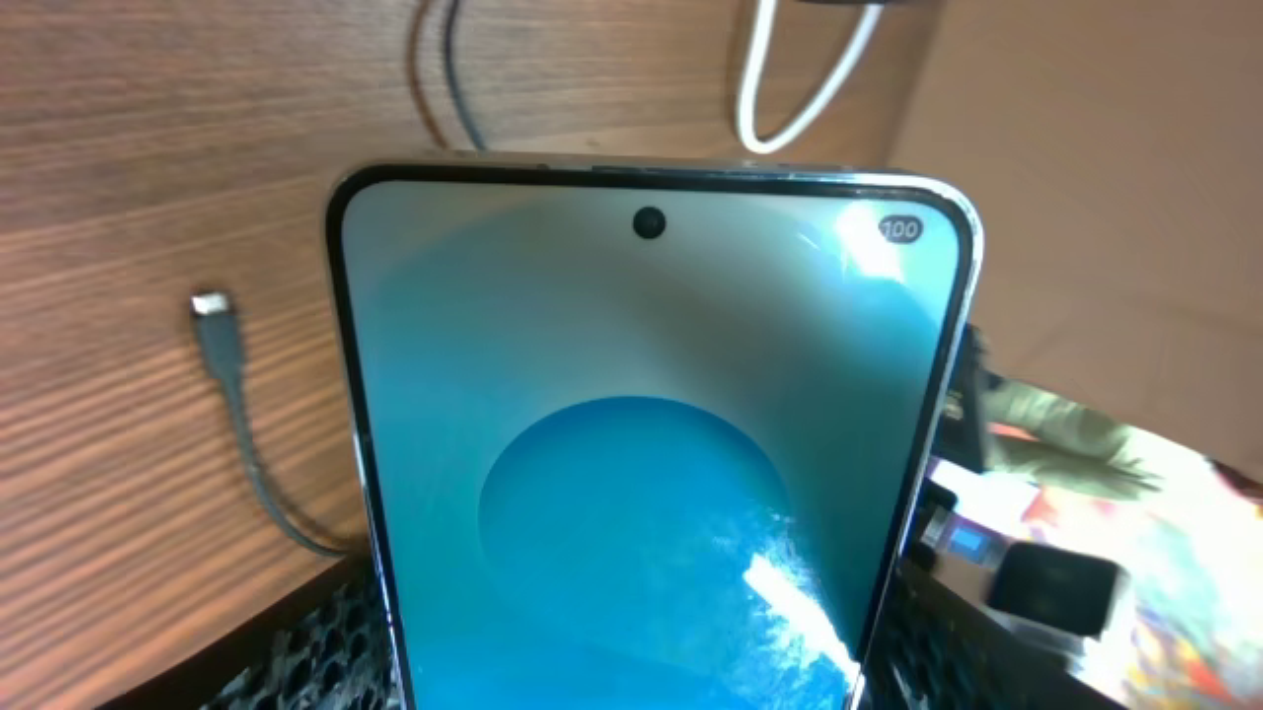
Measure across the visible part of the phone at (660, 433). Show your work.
True size ≈ 7.2 cm
Opposite edges: (356, 433), (930, 433)
Size in the image = 930 - 356 = 574 px
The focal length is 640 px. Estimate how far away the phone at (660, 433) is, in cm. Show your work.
Distance = focal length · true size / size in the image = 640 · 7.2 / 574 = 8.0 cm
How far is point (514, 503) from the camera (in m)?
0.085
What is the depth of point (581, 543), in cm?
8.7
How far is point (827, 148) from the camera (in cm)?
56.3
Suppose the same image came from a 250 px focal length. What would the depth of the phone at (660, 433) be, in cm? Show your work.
Distance = focal length · true size / size in the image = 250 · 7.2 / 574 = 3.1 cm
